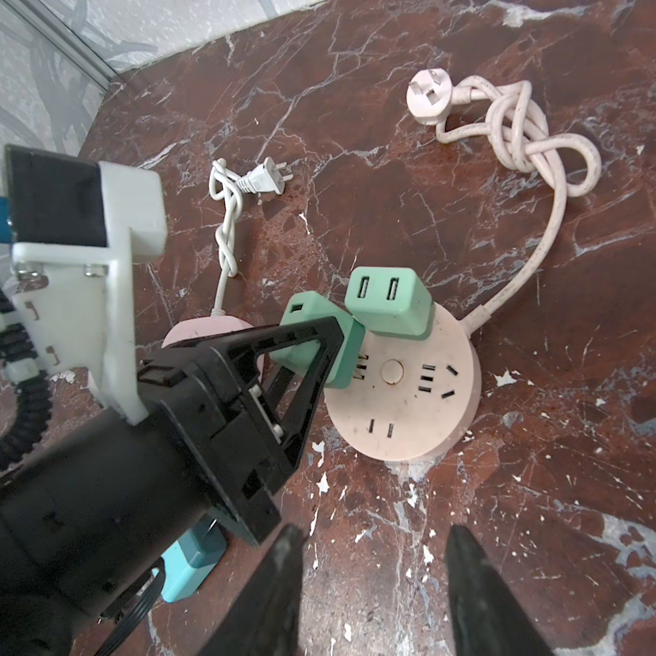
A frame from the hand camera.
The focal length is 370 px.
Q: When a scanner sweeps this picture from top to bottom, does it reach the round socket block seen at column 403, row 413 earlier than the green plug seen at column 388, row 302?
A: no
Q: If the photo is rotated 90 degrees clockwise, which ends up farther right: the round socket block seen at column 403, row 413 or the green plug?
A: the green plug
